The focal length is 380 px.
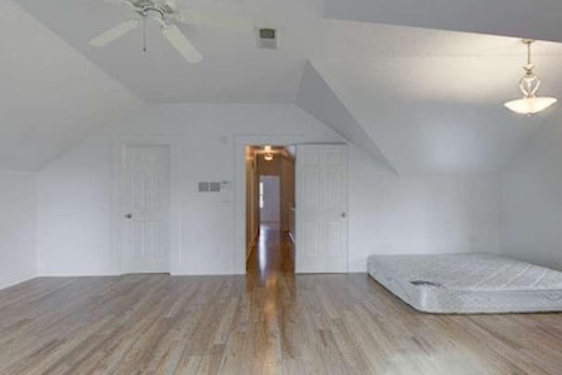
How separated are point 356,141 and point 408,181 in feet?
3.58

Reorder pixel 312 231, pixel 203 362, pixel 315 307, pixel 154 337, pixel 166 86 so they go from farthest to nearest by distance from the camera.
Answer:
1. pixel 312 231
2. pixel 166 86
3. pixel 315 307
4. pixel 154 337
5. pixel 203 362

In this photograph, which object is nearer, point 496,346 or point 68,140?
point 496,346

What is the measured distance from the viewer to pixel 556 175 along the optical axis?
4.67 m

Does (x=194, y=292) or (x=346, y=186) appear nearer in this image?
(x=194, y=292)

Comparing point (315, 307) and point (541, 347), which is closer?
point (541, 347)

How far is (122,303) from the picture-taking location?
4.22 meters

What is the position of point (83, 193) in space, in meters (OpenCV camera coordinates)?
(-2.94, 0.09, 5.62)

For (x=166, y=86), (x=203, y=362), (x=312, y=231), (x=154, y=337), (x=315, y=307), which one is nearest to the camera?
(x=203, y=362)

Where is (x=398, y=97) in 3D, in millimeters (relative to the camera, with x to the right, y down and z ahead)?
(1321, -1020, 4247)

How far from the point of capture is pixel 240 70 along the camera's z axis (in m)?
4.20

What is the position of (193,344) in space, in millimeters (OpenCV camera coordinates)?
(-703, 1263, 3024)

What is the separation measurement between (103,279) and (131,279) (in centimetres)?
41

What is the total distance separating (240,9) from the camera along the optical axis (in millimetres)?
2746

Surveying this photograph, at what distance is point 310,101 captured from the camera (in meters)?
5.11

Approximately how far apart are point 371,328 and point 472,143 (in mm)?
3045

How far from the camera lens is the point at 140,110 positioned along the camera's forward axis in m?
5.67

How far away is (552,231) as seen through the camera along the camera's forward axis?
4.78m

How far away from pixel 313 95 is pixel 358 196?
1.81 meters

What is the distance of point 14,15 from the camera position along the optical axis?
113 inches

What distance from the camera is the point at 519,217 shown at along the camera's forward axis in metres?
5.38

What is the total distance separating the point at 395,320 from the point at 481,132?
2.77 m

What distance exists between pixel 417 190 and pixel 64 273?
17.9ft
